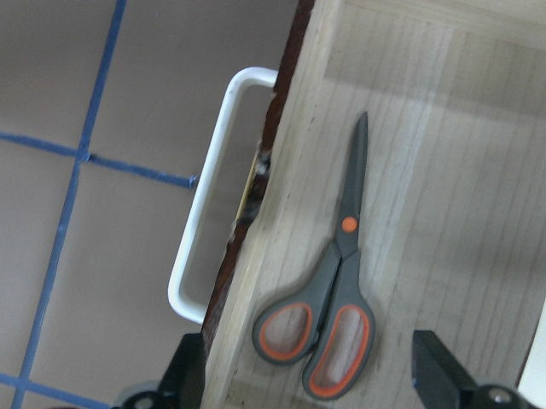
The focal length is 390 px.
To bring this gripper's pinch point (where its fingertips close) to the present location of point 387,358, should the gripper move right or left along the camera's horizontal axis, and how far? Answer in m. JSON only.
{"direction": "right", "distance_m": 0.066}

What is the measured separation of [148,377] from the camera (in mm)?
405

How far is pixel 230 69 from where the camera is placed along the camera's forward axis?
1.349 ft

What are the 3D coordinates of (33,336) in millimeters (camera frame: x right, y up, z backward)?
(-252, -137, -407)

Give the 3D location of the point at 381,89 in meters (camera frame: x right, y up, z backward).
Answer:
(0.076, 0.083, -0.286)

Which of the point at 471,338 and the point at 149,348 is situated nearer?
the point at 471,338

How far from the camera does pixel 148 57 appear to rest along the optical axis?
412 millimetres

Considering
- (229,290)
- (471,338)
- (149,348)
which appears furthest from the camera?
(149,348)

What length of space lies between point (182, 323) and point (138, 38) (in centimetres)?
30.0

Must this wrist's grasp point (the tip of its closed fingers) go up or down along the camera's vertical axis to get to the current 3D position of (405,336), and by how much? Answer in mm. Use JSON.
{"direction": "down", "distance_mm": 35}

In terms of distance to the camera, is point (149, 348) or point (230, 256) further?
point (149, 348)

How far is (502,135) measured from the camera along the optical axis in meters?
0.284

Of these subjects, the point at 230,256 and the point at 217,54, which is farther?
the point at 217,54

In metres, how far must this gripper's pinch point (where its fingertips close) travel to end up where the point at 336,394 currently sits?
0.138

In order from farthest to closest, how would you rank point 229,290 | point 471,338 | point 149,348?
point 149,348
point 471,338
point 229,290

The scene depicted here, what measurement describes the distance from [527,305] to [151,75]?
1.295 ft

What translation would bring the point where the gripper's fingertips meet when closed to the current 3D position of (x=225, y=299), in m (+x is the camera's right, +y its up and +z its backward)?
(-0.041, 0.004, -0.065)

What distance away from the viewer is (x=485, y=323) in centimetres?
28.0

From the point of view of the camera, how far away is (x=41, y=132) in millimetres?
411

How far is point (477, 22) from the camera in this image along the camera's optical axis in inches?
11.14

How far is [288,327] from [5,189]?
1.103 ft

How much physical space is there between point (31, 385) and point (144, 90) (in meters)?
0.327

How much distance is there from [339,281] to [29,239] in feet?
1.080

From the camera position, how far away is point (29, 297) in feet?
1.337

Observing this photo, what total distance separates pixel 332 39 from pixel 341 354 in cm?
22.5

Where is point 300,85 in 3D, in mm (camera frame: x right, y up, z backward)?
(14, 68, -228)

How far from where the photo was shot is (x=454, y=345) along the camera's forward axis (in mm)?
278
